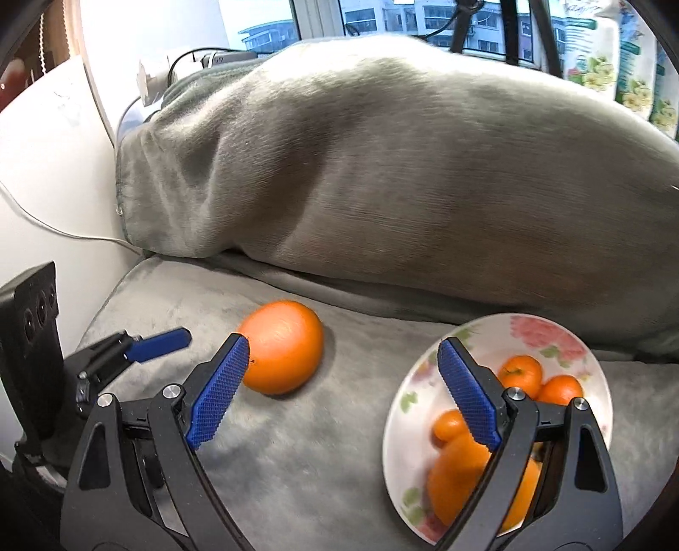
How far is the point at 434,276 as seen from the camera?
0.167 m

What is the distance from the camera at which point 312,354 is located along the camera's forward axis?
6.78 inches

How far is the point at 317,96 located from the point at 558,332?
0.231 m

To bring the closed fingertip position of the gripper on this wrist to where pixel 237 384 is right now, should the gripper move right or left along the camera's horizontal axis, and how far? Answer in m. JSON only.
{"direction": "left", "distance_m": 0.045}

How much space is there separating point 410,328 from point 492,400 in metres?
0.146

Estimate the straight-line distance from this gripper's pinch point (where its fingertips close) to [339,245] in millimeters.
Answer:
73

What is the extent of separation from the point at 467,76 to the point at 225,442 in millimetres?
284

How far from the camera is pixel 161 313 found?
0.261 metres

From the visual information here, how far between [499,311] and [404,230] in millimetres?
108

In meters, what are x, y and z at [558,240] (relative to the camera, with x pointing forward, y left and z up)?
(0.106, -0.119, 0.015)

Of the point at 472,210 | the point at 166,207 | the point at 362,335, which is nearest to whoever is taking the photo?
the point at 472,210

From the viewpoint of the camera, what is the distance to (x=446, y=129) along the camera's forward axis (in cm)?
9.8

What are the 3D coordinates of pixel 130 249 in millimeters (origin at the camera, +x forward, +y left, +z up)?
(339, 362, 31)

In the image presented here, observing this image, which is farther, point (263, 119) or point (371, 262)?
point (371, 262)

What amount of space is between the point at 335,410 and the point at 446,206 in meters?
0.157

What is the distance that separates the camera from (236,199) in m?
0.181

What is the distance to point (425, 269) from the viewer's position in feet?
0.538

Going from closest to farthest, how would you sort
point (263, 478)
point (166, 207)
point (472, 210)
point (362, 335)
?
point (472, 210) < point (263, 478) < point (362, 335) < point (166, 207)

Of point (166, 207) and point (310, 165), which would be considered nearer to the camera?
point (310, 165)

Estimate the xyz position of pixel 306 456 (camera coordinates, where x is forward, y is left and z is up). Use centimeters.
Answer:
(15.0, 2.6, -13.6)

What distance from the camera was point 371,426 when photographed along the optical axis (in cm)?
16.1

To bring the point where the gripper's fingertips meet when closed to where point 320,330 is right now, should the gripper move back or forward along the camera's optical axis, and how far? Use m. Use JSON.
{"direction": "forward", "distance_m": 0.056}

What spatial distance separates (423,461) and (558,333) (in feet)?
0.450

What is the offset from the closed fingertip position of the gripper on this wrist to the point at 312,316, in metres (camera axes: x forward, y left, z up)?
(0.055, 0.022, 0.002)

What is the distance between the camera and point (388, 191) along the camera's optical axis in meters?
0.134

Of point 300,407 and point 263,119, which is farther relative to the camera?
point 300,407

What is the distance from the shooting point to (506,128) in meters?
0.086
